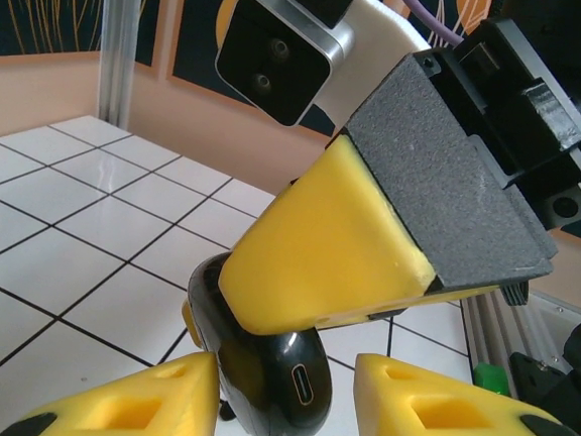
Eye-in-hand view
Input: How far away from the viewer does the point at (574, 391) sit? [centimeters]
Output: About 38 cm.
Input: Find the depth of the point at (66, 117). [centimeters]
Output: Approximately 67 cm.
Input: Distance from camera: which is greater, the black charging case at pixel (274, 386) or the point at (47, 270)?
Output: The point at (47, 270), it's more distant.
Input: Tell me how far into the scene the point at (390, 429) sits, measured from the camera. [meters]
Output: I'd say 0.06 m.
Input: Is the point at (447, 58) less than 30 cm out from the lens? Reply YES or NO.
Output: YES.
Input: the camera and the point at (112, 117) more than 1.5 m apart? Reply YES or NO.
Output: NO.
